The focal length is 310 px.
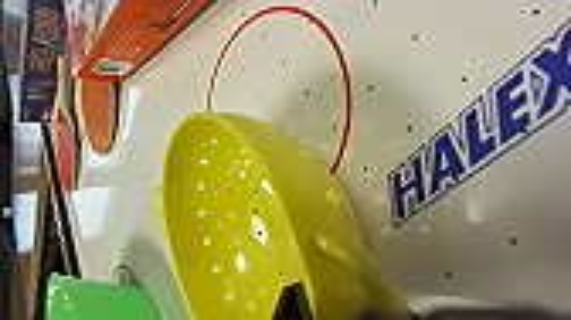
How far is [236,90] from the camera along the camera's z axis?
0.674ft

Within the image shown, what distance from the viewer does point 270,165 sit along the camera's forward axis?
0.335 feet

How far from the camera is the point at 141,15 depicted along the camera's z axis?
0.222 m

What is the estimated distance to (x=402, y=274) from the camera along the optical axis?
12.9 cm

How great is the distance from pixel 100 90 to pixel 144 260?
22.4 centimetres

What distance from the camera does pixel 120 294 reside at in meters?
0.316

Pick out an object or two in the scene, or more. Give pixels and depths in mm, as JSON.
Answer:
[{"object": "gaming table", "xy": [480, 103], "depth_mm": 105}]

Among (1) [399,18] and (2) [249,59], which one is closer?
(1) [399,18]

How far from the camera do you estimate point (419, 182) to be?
12.2 centimetres

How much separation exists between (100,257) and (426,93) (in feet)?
1.774

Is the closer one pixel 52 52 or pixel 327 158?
pixel 327 158

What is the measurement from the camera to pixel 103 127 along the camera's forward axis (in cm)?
40.7

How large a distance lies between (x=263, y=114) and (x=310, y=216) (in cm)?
10.2

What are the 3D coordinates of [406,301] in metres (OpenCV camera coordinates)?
(0.050, 0.059, 0.128)

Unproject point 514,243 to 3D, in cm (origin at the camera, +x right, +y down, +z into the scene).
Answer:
(7.6, 2.8, 10.2)

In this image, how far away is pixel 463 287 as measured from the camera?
11.3 cm

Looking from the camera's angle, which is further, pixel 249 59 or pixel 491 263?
pixel 249 59
